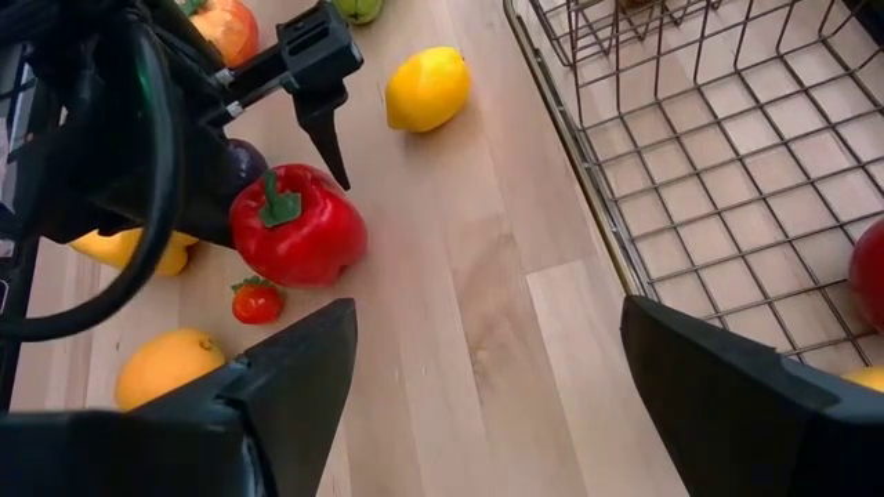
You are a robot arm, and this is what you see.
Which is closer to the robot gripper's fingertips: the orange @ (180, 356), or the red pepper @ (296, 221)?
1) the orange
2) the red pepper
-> 2
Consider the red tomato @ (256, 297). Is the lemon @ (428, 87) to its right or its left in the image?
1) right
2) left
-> 1
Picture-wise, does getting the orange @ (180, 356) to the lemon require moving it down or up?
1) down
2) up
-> 2
